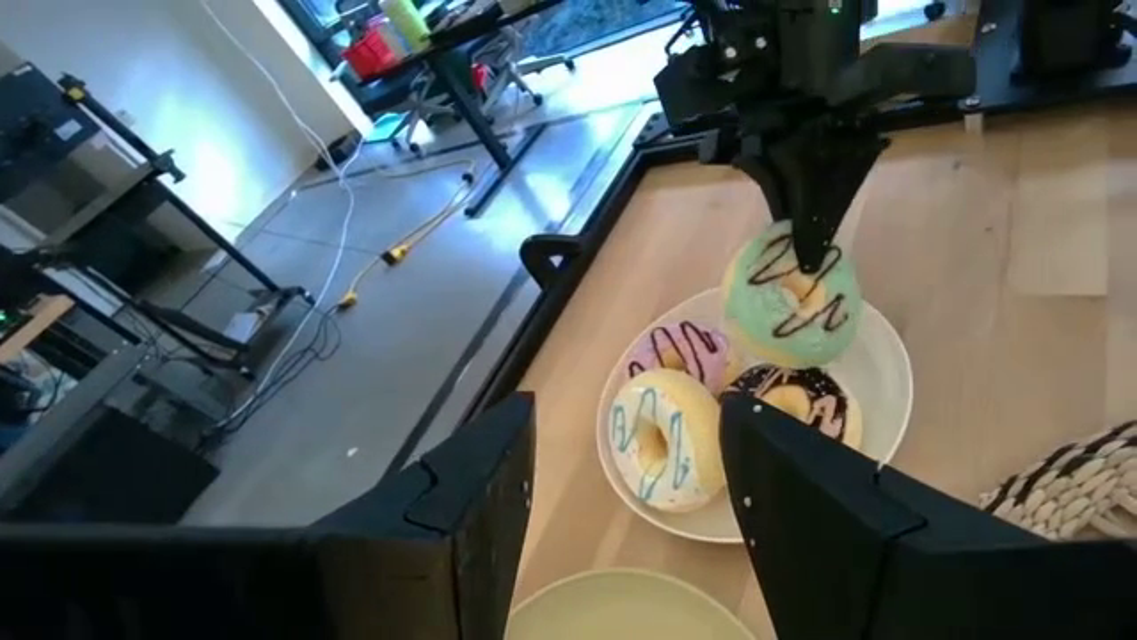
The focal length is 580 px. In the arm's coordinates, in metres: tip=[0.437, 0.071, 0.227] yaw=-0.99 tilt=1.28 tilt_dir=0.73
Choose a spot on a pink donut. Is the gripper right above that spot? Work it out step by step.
Pink donut: at (693, 347)
Going straight down, the gripper lands: below the image
Error right in the image ≈ -0.012 m
Error up in the image ≈ 0.223 m
Image right, in the arm's axes = (cos(yaw), sin(yaw)) = (cos(-0.99), sin(-0.99)) = (0.549, -0.836)
Image up, in the arm's axes = (-sin(yaw), cos(yaw)) = (0.836, 0.549)
Move = error right · image right + error up · image up = -0.012 · (0.549, -0.836) + 0.223 · (0.836, 0.549) = (0.180, 0.132) m
Goal = tip + move = (0.437, 0.071) + (0.180, 0.132) = (0.617, 0.203) m
Distance to move = √(0.180² + 0.132²) = 0.223 m
Lined up (within 0.02 m)? 0.223 ≥ 0.02, so no
